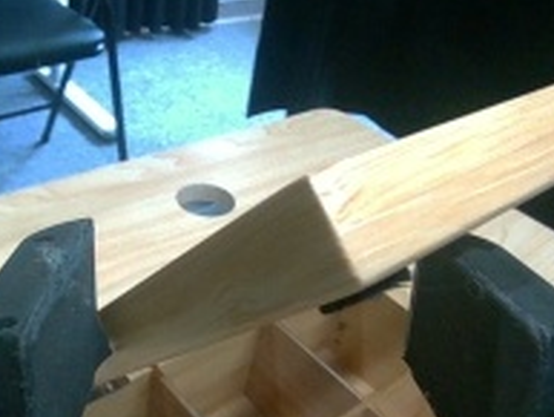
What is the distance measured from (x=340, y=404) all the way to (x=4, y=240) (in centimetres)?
27.6

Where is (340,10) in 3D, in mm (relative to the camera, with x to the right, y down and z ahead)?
(137, -452, 1491)

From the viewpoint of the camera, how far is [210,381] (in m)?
0.316

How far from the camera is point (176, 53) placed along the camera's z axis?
235.8cm

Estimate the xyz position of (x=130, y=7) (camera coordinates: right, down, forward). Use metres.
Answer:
(-0.553, -0.748, 2.328)

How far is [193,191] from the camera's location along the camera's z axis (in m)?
0.535

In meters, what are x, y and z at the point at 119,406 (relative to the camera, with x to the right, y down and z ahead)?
(-0.071, 0.089, 0.269)

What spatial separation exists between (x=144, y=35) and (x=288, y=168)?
2030mm

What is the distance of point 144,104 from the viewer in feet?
6.435

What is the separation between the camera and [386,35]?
157.2cm

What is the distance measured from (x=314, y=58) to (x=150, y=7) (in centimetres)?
111.9

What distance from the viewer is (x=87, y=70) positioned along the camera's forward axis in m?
2.081

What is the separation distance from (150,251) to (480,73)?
3.841 ft

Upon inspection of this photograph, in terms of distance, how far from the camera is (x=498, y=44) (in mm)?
1399

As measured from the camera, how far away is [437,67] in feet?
5.004

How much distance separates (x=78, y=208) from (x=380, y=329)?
25.8 centimetres

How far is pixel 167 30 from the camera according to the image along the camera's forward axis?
2503 mm
